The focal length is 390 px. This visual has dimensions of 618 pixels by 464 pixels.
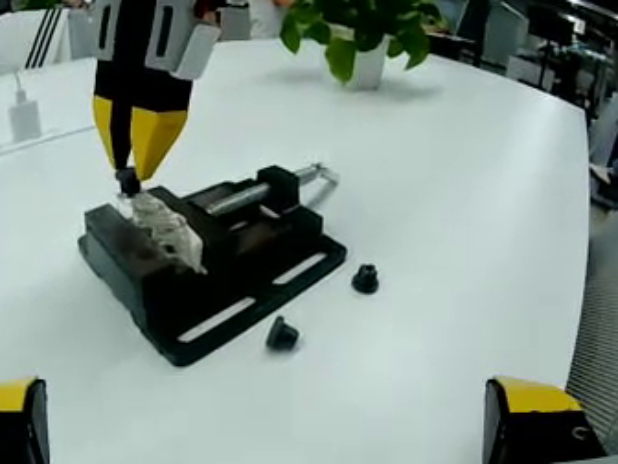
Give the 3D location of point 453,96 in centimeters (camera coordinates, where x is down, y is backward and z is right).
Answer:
(-33.2, -89.0, 37.0)

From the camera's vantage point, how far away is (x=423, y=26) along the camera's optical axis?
2.275 ft

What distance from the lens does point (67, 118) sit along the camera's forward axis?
1.538ft

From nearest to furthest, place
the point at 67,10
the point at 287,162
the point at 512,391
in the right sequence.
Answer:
the point at 512,391
the point at 287,162
the point at 67,10

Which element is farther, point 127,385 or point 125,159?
point 125,159

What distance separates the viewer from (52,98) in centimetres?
55.3

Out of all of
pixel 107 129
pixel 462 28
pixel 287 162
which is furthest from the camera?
pixel 462 28

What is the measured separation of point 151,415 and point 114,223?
0.11 meters

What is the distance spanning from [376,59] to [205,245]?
673 mm

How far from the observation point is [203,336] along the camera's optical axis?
7.84 inches

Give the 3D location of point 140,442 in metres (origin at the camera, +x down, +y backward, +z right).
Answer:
(0.096, -0.144, -0.072)

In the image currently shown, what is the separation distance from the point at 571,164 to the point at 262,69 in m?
0.69

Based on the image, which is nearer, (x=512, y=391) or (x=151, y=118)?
(x=512, y=391)

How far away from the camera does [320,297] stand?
24.6cm

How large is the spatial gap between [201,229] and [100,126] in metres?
0.09

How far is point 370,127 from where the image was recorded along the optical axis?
0.55m

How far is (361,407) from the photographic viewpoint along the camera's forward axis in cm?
18.1

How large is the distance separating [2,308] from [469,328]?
301 millimetres

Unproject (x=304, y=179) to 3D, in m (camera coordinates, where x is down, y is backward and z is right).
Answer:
(-0.042, -0.307, -0.003)

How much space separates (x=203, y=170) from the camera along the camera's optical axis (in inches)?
14.70

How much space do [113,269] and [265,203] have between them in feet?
0.40

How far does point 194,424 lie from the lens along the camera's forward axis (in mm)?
159

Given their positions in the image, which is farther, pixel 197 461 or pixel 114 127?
pixel 114 127
